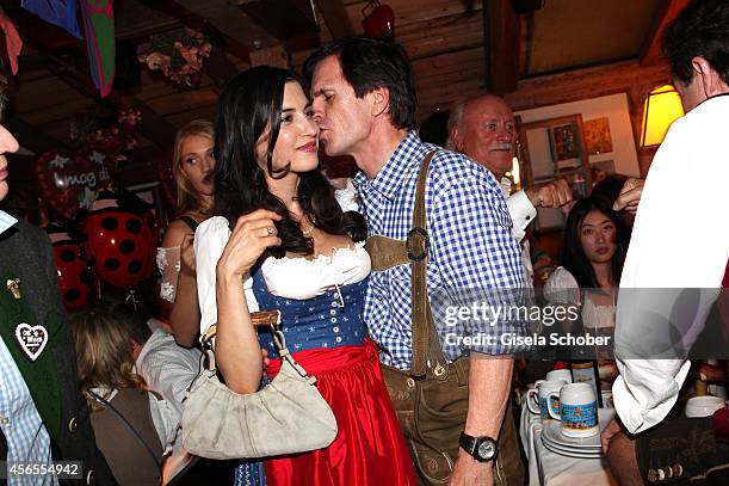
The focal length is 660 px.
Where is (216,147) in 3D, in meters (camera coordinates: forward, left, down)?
(1.84, 0.41, -0.27)

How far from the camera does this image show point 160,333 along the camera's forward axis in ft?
10.7

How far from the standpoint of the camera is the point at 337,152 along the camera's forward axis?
6.35 ft

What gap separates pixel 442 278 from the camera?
1660 mm

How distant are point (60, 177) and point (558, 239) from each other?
466cm

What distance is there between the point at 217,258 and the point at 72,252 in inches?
140

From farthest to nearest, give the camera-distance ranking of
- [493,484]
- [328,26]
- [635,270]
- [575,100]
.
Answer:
[575,100] → [328,26] → [493,484] → [635,270]

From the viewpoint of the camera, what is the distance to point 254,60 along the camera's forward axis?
3.72 metres

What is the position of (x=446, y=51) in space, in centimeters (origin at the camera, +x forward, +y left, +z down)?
(586, -73, -170)

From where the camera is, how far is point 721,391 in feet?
5.96

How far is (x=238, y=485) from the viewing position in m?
1.77

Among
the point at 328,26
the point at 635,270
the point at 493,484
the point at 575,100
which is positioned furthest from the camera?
the point at 575,100

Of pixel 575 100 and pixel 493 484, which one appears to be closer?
pixel 493 484

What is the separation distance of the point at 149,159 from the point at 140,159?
107 millimetres

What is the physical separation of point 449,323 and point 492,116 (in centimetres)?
219

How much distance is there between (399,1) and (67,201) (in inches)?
119

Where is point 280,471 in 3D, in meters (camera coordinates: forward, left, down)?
(1.70, 0.22, 0.59)

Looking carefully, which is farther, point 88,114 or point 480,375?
point 88,114

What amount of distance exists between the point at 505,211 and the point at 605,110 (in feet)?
18.4

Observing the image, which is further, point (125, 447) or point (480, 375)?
point (125, 447)

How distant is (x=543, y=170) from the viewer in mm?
6705

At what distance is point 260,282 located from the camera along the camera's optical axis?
170 centimetres

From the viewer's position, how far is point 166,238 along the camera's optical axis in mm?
3014
